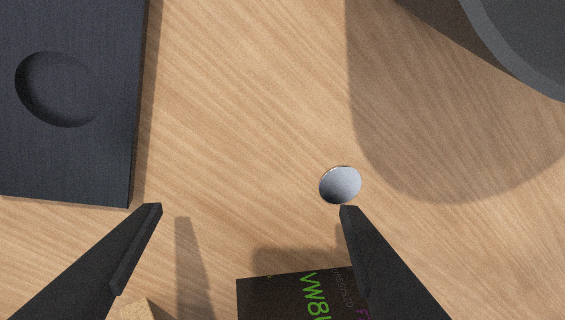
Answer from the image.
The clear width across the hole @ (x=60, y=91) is 2.7 centimetres.
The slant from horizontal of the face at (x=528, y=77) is 0 deg.
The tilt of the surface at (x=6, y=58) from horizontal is 0 deg.
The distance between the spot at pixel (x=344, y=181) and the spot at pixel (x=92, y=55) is 11.7 centimetres.
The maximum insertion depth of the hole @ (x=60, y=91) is 0.5 centimetres.
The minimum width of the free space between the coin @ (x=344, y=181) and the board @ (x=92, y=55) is 8.4 centimetres.
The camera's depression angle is 61 deg.
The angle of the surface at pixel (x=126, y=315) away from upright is 0 deg.
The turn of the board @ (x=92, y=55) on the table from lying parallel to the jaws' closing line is 76 deg.
